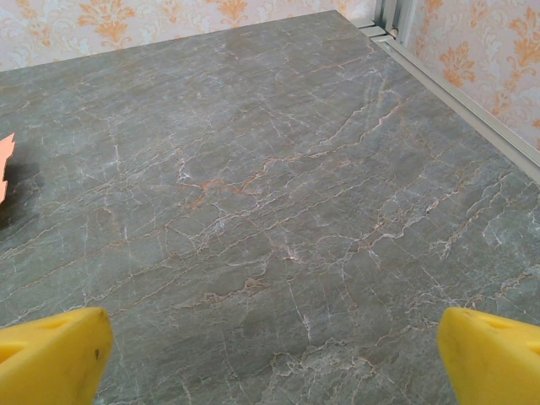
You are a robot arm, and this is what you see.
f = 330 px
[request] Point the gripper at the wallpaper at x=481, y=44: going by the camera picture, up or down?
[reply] up
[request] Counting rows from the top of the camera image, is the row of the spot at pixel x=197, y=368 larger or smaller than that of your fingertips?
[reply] larger
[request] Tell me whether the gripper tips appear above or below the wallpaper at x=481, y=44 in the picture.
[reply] below
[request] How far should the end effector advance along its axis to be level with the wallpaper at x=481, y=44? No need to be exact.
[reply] 29 cm
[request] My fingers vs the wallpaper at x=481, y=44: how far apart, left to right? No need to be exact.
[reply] right 20 cm
